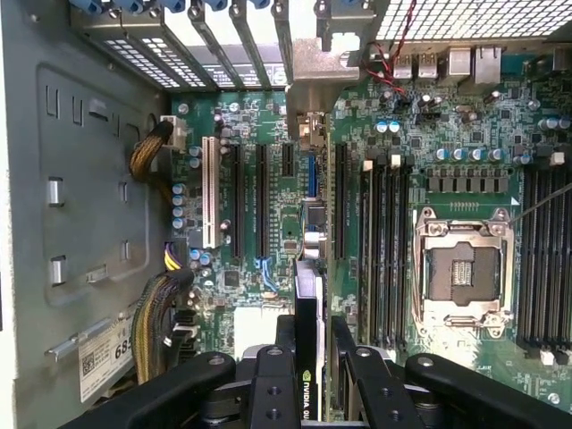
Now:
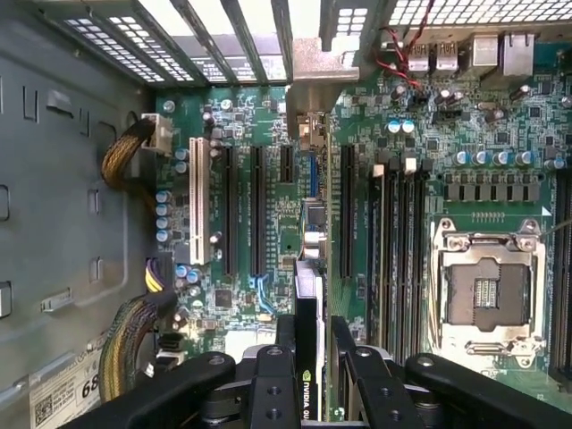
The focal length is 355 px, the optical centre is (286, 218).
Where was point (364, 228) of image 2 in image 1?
[355, 216]
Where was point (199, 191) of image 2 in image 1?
[211, 184]
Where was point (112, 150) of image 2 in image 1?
[139, 148]
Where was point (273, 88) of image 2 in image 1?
[276, 93]
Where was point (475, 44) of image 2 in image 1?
[450, 56]
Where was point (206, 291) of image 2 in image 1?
[217, 272]
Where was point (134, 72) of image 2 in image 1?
[154, 80]
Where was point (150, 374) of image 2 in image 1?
[168, 344]
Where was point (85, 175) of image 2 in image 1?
[116, 170]
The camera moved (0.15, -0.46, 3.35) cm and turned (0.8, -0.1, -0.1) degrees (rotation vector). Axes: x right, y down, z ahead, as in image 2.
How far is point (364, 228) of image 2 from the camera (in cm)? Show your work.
In image 1: (355, 216)
Lens distortion: small
With the camera's turn undone = (355, 216) rotated by (-0.8, 0.1, 0.1) degrees = (356, 221)
Parallax in x = 356 − 364 = -8 px, too small to triangulate
Depth by eye ≈ 24.3 cm
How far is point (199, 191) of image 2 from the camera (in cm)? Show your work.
In image 1: (211, 184)
Lens distortion: small
With the camera's turn undone = (211, 184) rotated by (-0.8, 0.1, 0.1) degrees = (212, 189)
Parallax in x = 212 − 199 = 13 px
Pixels from centre = 212 − 286 = -74 px
Depth = (focal length × move right − pixels from centre × move ahead) ÷ parallax = (355 × 0.15 − (-74) × 3.35) ÷ 13 = (53.25 − (-247.9)) ÷ 13 = 301.15 ÷ 13 = 23.2 cm
